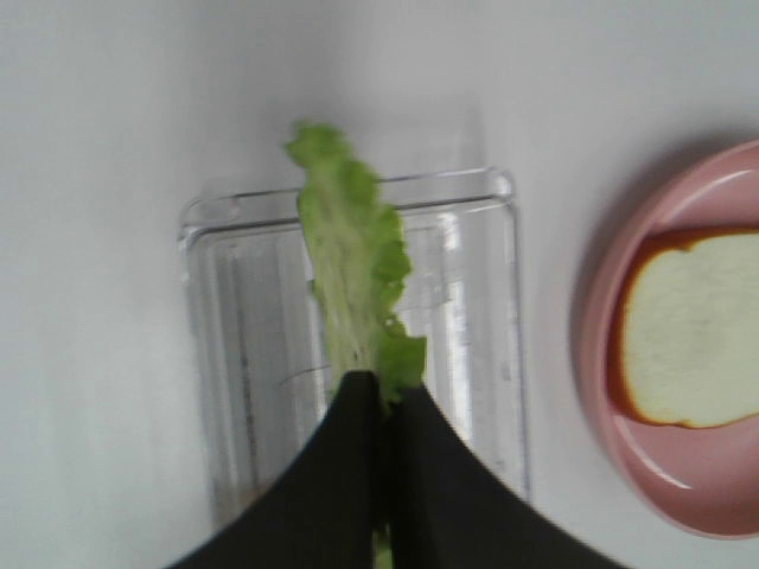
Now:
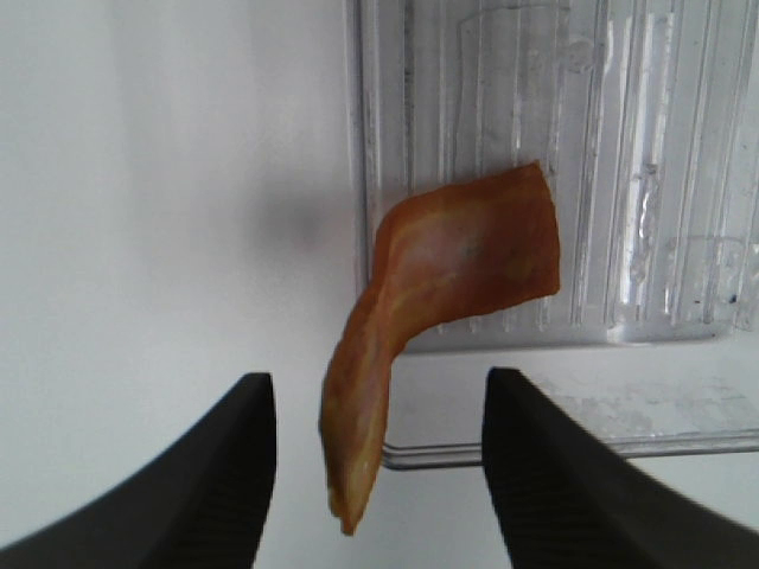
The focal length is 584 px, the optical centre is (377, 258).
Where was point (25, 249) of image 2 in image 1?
out of view
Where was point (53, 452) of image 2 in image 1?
out of view
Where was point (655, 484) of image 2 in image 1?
on the gripper
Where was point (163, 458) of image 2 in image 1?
on the gripper
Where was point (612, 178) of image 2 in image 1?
hidden
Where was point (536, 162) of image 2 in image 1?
hidden
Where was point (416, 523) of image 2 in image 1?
out of view
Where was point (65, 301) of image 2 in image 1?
out of view
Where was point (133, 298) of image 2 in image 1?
out of view
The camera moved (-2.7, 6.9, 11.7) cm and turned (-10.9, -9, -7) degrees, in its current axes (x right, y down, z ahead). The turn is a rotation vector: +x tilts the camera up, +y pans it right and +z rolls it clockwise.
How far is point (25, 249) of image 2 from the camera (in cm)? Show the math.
In image 1: out of view, so can't triangulate
Depth: about 17.7 cm
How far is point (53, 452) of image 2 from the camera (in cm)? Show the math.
In image 1: out of view, so can't triangulate
Depth: about 19.6 cm
